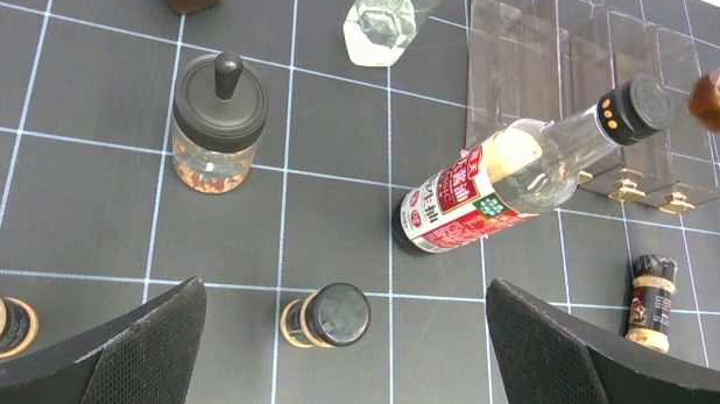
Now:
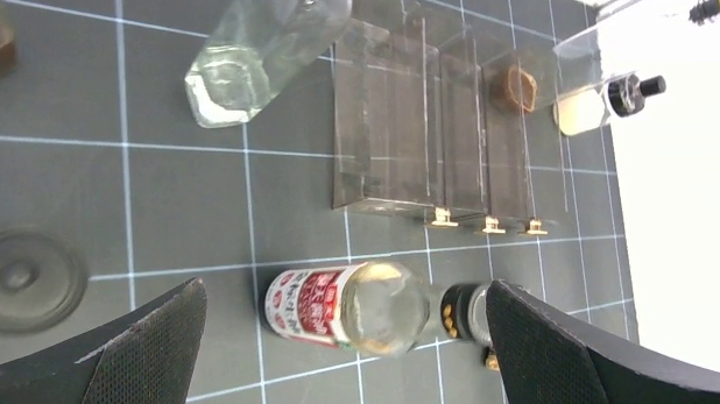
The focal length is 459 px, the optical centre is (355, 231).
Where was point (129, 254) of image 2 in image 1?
[286, 153]
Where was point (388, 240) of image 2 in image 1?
hidden
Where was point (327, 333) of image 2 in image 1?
[470, 195]
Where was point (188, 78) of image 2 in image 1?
[344, 24]
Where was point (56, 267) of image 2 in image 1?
[248, 92]
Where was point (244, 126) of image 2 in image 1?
[388, 69]
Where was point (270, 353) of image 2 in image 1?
[400, 271]
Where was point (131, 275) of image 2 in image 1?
[285, 170]
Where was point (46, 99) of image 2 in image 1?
[238, 26]
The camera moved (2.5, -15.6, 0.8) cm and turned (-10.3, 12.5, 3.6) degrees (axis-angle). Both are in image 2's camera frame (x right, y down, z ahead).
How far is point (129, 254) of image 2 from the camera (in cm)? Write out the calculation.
In image 1: (286, 153)
Lens distortion: small
Corrected for the turn = (286, 153) rotated by (10.3, -12.5, -3.6) degrees = (164, 65)
Disparity in y = 65 - 254 = -189 px
Pixels from centre = 65 - 231 = -166 px
Depth = (focal length * move down - pixels from centre * move ahead) / disparity = (459 * (-15.6) - (-166) * 0.8) / (-189) = (-7160.4 - (-132.8)) / (-189) = -7027.6 / (-189) = 37.2 cm
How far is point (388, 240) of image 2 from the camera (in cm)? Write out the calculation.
In image 1: hidden, so can't triangulate
Depth by eye ~ 51.0 cm
